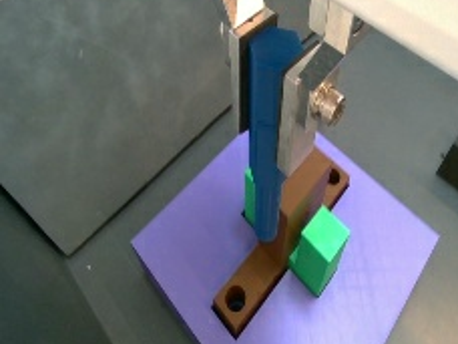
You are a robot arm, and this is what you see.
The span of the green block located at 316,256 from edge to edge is 1.3 in.
